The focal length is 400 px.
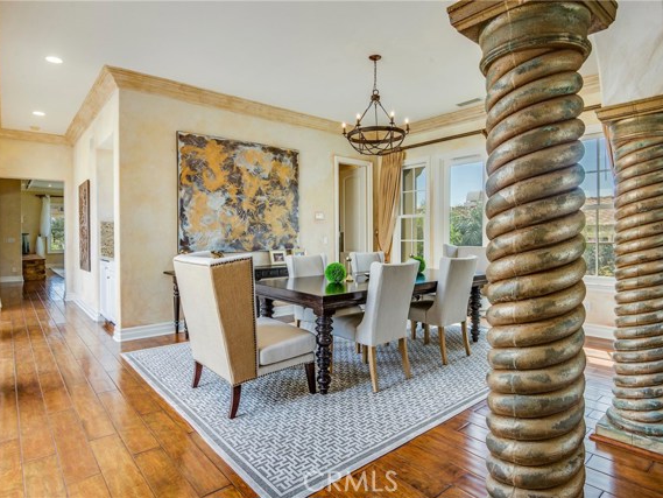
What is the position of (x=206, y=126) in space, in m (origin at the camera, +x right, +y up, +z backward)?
(-1.52, 1.50, -5.02)

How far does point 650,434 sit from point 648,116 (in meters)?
1.68

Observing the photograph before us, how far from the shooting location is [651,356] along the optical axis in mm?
2083

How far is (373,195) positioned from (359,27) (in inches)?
148

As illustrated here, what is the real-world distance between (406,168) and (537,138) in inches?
233

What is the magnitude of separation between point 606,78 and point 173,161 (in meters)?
4.25

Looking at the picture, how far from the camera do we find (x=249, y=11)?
3133mm

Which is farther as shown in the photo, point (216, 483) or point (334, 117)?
point (334, 117)

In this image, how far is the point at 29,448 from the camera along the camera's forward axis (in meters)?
2.25

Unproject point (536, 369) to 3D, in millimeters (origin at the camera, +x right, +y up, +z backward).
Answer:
(467, -273, -903)

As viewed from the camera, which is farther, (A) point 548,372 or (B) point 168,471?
(B) point 168,471

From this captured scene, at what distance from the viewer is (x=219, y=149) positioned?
16.7 ft

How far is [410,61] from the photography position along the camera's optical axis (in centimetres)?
401

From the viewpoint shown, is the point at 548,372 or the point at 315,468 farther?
the point at 315,468

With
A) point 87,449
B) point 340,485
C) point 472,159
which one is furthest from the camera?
point 472,159

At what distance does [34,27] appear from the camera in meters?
3.43

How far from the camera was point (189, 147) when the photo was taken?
4862mm

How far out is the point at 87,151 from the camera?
19.5 ft

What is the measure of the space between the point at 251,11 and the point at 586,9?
9.15 feet

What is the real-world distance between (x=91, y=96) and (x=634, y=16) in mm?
5395

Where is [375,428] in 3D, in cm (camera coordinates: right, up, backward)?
(26, -105, -237)

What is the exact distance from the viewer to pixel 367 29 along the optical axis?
3411 millimetres

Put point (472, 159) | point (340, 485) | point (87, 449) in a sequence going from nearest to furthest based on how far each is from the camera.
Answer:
point (340, 485) → point (87, 449) → point (472, 159)
